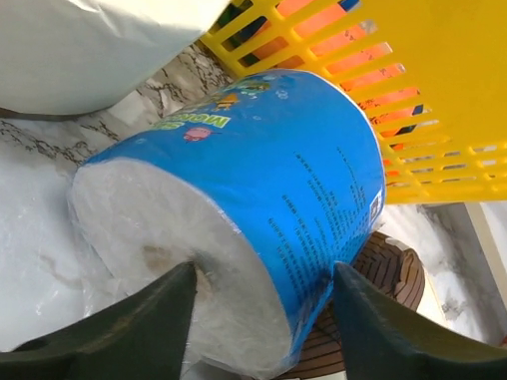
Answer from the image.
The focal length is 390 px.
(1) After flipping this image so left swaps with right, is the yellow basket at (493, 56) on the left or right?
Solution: left
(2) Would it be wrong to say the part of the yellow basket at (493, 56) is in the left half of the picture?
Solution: yes
